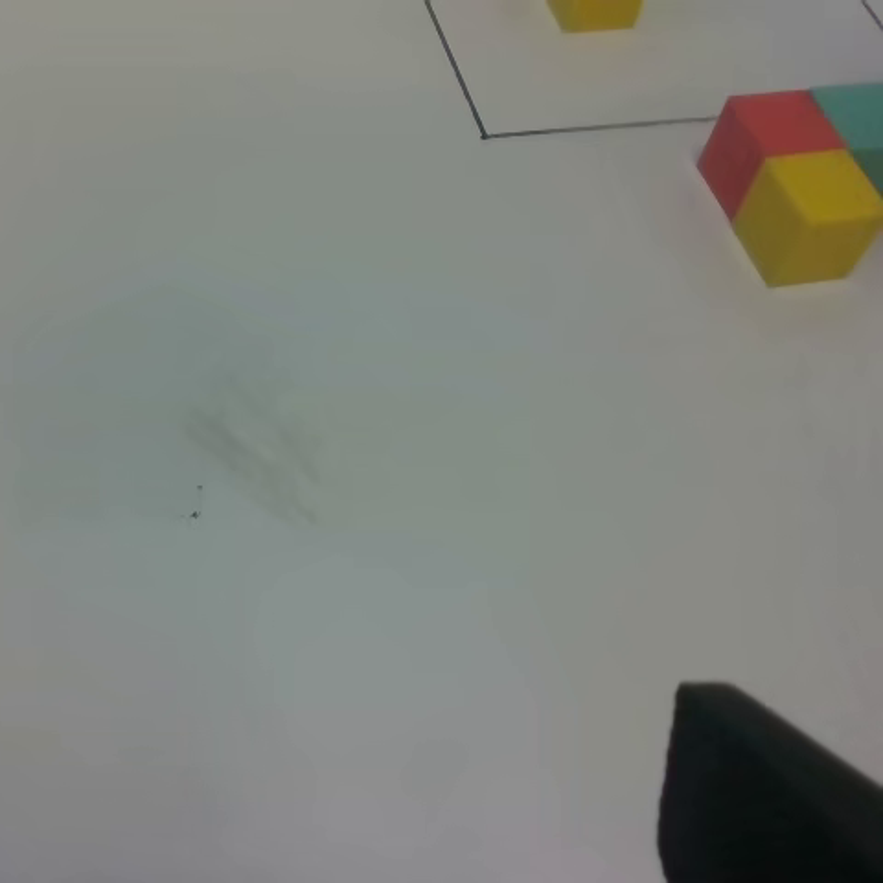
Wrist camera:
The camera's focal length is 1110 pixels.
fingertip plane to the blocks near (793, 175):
36.9 cm
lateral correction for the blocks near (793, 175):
Right
